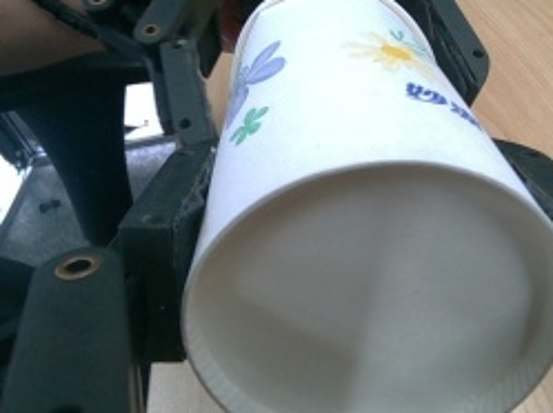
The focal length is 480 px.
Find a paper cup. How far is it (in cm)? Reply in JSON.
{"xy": [378, 296], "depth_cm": 7.1}
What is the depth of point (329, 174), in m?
0.06
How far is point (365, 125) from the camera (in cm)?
6.7
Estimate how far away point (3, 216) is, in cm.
125.4
